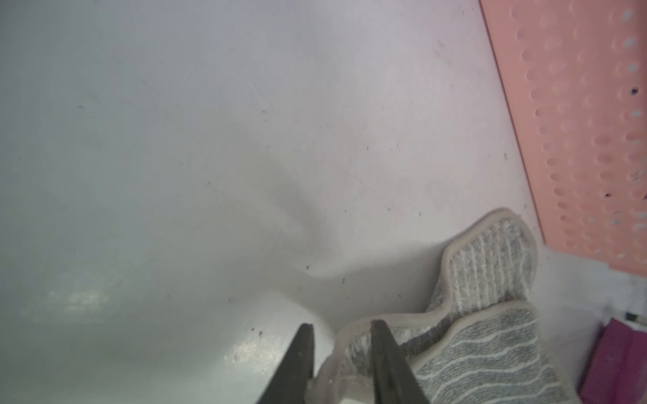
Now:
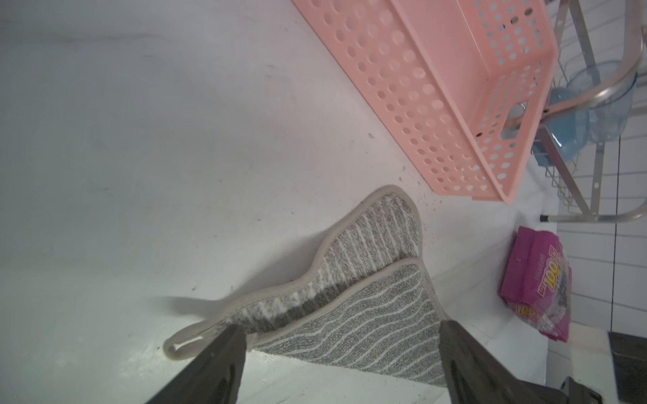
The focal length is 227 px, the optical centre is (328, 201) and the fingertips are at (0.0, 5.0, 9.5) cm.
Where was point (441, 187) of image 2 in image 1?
[562, 241]
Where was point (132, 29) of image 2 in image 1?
out of view
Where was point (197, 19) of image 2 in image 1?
out of view
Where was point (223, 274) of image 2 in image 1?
[339, 260]
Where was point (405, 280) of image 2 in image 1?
[517, 329]
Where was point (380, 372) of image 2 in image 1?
out of view
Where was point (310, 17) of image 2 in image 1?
[493, 16]
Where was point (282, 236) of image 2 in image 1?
[404, 236]
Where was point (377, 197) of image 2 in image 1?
[495, 219]
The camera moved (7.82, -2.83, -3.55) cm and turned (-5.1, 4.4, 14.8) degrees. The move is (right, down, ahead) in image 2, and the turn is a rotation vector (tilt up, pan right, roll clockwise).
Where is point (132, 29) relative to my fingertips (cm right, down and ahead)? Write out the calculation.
Match in image 1: out of view, so can't triangulate
Depth by eye ~ 13.6 cm
Right of the camera ~ -11.8 cm
Down from the camera ~ -9.7 cm
From the fingertips = (right, down, depth) - fingertips = (-11.8, -9.7, 13.6) - (0.0, 5.0, 9.5) = (-11.8, -14.7, 4.1) cm
Between the fingers? no
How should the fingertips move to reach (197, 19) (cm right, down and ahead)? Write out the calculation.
Match in image 1: out of view, so can't triangulate
Depth by eye ~ 15.4 cm
Right of the camera ~ -8.9 cm
Down from the camera ~ -11.6 cm
From the fingertips = (right, down, depth) - fingertips = (-8.9, -11.6, 15.4) - (0.0, 5.0, 9.5) = (-8.9, -16.6, 5.9) cm
Between the fingers? no
